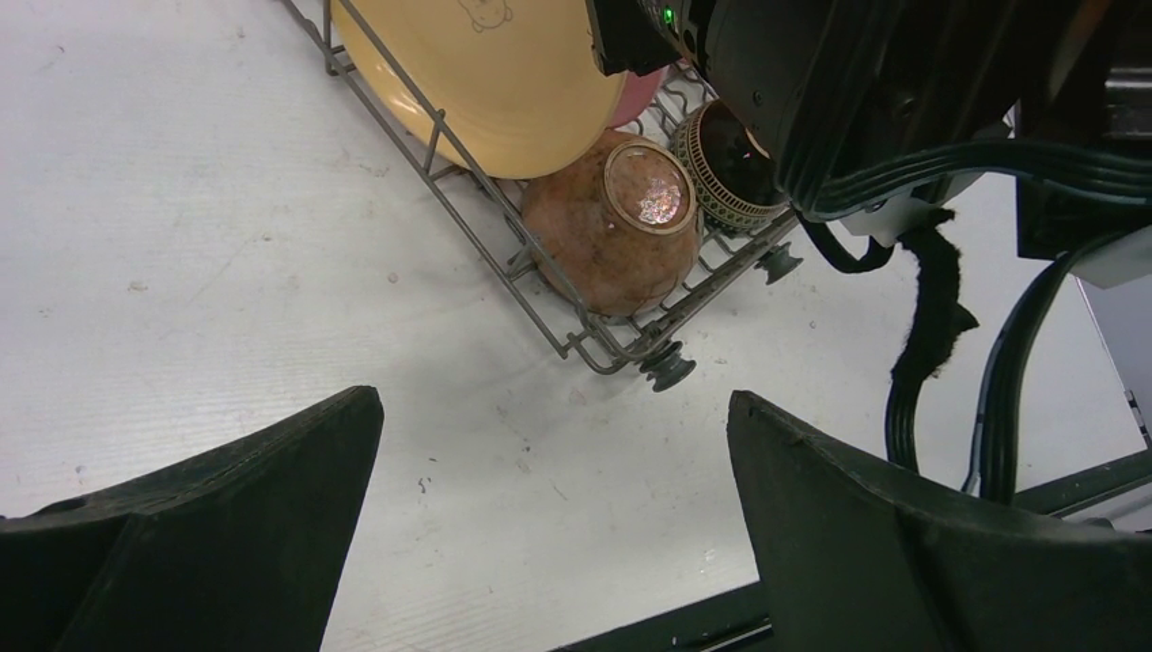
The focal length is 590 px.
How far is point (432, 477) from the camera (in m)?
0.349
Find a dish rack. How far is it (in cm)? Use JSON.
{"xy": [613, 342], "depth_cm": 34.2}
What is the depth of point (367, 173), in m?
0.387
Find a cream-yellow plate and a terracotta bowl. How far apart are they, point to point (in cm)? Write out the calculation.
Cream-yellow plate: pixel (493, 55), depth ~ 33.5 cm
Terracotta bowl: pixel (610, 209), depth ~ 35.5 cm
Gap across the image ~ 10.9 cm
Depth gap = 35.5 - 33.5 = 2.0 cm
Total distance = sqrt(gap across the image**2 + depth gap**2) = sqrt(10.9**2 + 2.0**2) = 11.1 cm
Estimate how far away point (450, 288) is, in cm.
38.6
